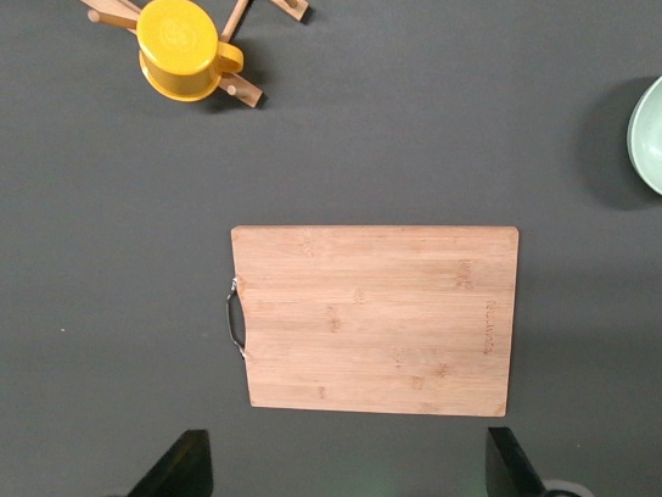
<question>Compute the depth of the wooden cutting board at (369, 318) in camera coordinates.
[A] 57 centimeters [B] 95 centimeters</question>
<answer>A</answer>
<question>Verify: TCP axis passes within 4 centimeters of the wooden cutting board.
[A] Yes [B] No</question>
<answer>A</answer>
